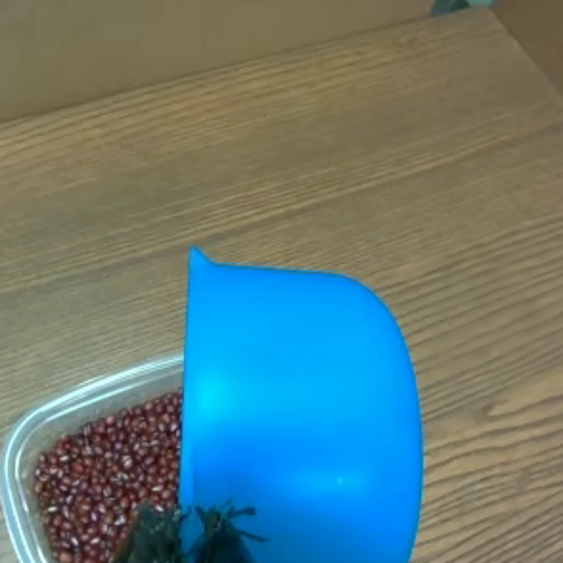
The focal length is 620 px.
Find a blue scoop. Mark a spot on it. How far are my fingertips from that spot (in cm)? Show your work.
Where the fingertips would meet: pixel (198, 548), depth ≈ 9.5 cm
Blue scoop: pixel (301, 391), depth ≈ 9.6 cm
Forward = object depth - fingertip depth = 9.6 - 9.5 = 0.1 cm
Right of the fingertips ≈ 1.6 cm
Down from the fingertips ≈ -2.4 cm
Total distance = √(forward² + right² + down²) = √(0.1² + 1.6² + (-2.4)²) = 2.9 cm
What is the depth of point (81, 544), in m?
0.348
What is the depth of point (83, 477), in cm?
36.9
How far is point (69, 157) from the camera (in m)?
0.522
